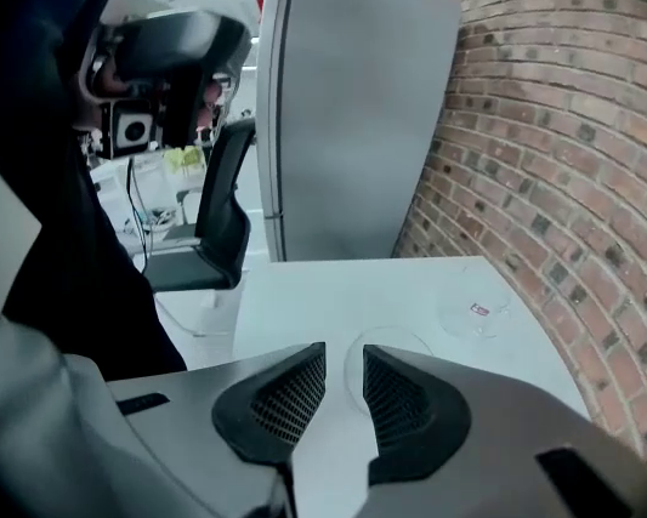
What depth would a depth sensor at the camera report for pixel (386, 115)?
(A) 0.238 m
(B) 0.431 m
B

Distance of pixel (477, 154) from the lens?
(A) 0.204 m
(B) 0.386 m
B

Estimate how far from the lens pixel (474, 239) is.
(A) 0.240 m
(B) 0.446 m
B

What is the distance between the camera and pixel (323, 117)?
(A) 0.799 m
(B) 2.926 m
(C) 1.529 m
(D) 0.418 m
D

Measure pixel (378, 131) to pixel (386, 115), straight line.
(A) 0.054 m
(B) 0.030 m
A

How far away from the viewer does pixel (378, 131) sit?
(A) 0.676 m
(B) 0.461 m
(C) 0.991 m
B

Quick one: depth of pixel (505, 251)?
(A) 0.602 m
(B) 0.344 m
B

